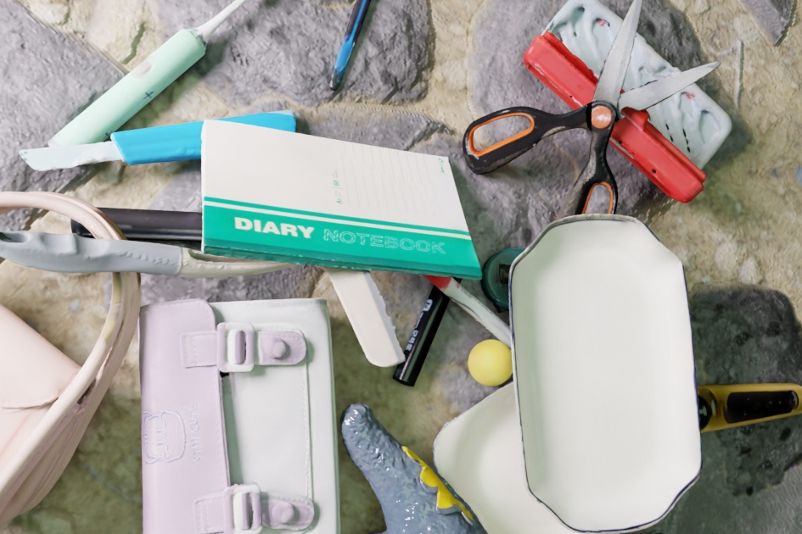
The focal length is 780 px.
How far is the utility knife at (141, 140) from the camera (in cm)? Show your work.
Edge pixels: (25, 162), (296, 127)
Physical span across the view ~ 21.9 cm
Span in pixels = sqrt((296 - 25)**2 + (162 - 127)**2) = 273 px
Distance from the camera = focal length * physical span / span in pixels = 780 * 21.9 / 273 = 62.6 cm
